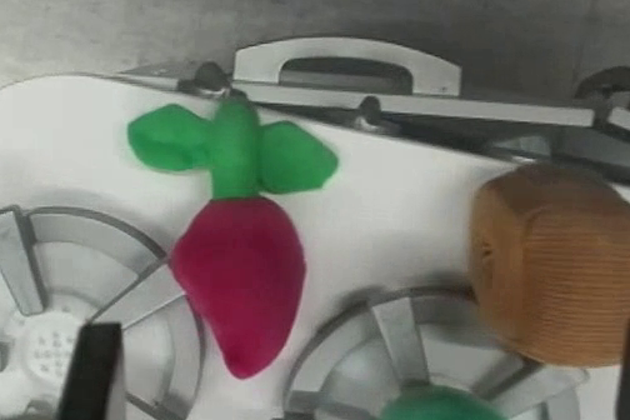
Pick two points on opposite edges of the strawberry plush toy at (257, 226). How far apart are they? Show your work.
Actual size: about 9.9 cm
Endpoints: (218, 106), (291, 328)
Apparent size = sqrt((291 - 218)^2 + (328 - 106)^2) = 234 px
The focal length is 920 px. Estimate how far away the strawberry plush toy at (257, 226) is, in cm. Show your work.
Depth = focal length * actual size / apparent size = 920 * 9.9 / 234 = 38.9 cm
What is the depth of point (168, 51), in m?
0.843
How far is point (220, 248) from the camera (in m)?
0.373
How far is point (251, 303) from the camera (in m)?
0.370
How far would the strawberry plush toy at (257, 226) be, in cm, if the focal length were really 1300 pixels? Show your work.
Depth = focal length * actual size / apparent size = 1300 * 9.9 / 234 = 55.0 cm
